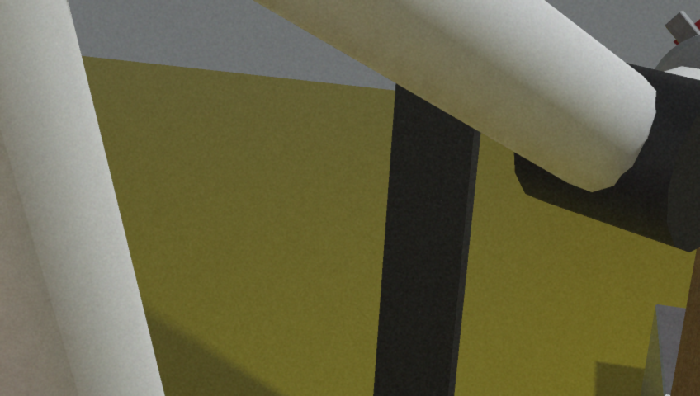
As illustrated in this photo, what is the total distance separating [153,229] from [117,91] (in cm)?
154.8

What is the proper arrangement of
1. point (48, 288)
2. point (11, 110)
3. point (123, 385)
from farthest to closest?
point (123, 385), point (48, 288), point (11, 110)

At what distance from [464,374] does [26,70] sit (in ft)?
7.476

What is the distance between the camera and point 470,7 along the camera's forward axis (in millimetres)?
374

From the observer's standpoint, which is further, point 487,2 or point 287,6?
point 487,2

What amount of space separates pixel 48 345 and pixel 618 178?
0.836 feet

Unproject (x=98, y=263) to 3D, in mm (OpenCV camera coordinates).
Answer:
(-74, 19, 323)

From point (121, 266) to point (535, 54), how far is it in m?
0.169

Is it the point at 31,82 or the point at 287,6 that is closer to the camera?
the point at 31,82

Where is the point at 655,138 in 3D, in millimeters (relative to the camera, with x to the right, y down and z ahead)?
(127, -25, 457)

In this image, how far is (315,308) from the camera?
2.769 m

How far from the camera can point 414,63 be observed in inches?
14.92

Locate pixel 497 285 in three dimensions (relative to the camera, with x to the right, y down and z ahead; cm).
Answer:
(39.7, 23.5, 296.8)

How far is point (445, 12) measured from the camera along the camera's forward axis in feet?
1.207

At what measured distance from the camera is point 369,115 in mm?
4465

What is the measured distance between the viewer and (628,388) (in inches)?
97.62

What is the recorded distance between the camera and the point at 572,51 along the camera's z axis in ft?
1.368

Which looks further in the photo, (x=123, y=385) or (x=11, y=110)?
(x=123, y=385)

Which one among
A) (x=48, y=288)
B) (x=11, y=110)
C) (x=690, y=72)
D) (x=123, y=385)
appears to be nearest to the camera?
(x=11, y=110)

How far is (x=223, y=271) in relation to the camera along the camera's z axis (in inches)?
116.11

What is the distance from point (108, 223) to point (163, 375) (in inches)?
84.75

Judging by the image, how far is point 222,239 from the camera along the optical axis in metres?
3.157
